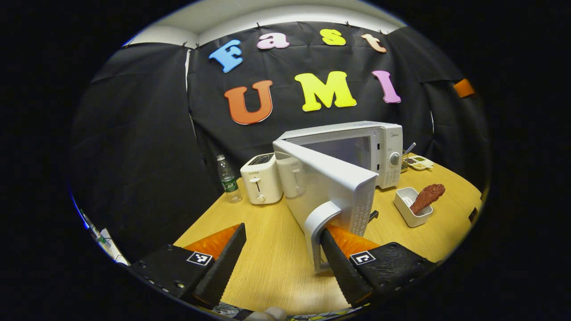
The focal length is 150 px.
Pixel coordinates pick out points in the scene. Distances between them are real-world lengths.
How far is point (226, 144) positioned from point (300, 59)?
764 mm

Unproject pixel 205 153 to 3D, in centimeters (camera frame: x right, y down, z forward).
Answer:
(-50.2, -6.9, 81.0)

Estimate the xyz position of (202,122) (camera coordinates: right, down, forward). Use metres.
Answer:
(-0.516, -0.287, 0.755)

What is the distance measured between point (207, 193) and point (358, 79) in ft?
4.217

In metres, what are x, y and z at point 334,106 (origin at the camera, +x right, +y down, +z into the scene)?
(0.290, -0.371, 0.739)

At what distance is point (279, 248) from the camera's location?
0.908 feet

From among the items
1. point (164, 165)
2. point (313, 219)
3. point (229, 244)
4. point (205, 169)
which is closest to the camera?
point (229, 244)

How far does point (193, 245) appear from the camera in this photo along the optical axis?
7.8 centimetres

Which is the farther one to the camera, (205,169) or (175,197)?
(205,169)

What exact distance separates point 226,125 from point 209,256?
0.830m

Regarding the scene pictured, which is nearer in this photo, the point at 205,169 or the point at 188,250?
the point at 188,250

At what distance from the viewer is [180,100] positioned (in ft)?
2.101

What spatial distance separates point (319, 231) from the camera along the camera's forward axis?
0.384ft

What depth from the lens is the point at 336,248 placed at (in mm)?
86

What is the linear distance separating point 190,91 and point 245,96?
0.419 metres

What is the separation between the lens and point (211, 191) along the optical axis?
0.834 meters

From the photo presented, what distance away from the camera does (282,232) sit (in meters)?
0.331

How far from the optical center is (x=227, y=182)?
1.635 ft

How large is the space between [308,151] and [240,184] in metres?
0.578

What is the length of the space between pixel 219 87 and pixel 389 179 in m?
1.024

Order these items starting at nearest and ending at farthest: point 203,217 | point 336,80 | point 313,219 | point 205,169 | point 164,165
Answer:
point 313,219 → point 203,217 → point 164,165 → point 336,80 → point 205,169

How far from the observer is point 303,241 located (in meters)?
0.288

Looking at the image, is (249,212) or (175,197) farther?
(175,197)
